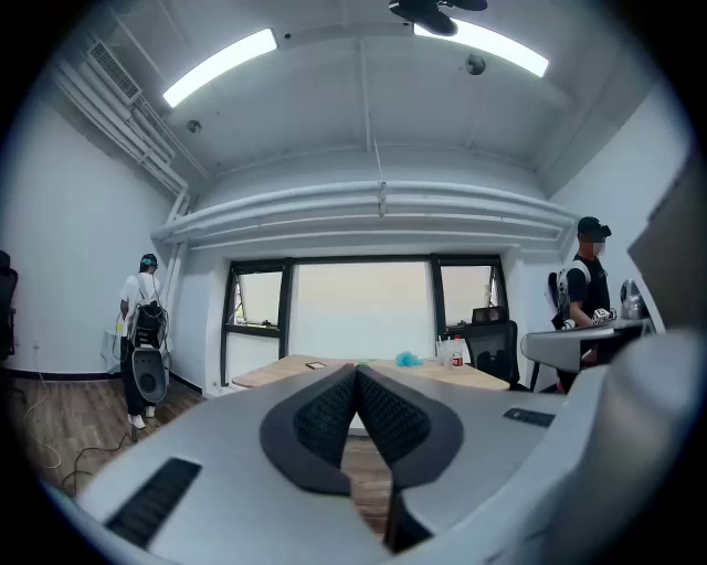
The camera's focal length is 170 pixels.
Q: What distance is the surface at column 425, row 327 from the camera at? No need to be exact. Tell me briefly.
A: 1.6 m, roughly.
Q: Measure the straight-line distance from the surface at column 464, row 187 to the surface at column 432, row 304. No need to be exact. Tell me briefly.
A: Roughly 1.1 m.
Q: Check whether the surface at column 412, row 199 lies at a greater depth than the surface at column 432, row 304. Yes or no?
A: no
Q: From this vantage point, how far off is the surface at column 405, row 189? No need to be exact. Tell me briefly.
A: It's 1.1 m away.
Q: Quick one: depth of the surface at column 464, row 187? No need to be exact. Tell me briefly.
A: Estimated at 1.0 m.
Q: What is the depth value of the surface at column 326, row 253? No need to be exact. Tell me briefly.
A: The surface at column 326, row 253 sits about 1.7 m away.
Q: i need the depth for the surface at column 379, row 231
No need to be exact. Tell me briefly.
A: It's about 1.6 m away.
